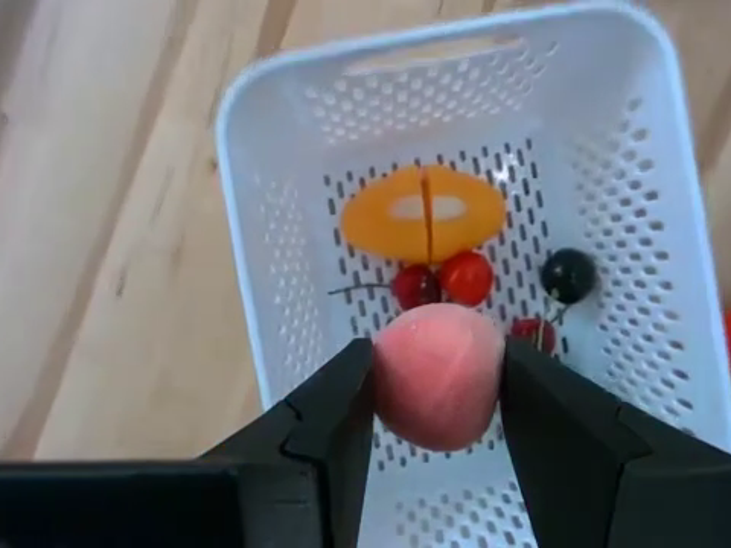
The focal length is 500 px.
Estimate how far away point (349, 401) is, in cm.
7.5
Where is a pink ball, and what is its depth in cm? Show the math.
Location: (442, 343)
Edges: (425, 447), (445, 304)
Size in the image = √((445 - 425)² + (447 - 304)²) = 144 px
Actual size ≈ 2.8 cm
Depth = focal length × actual size / size in the image = 500 × 2.8 / 144 = 9.7 cm
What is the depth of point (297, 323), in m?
0.197
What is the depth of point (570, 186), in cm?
23.2
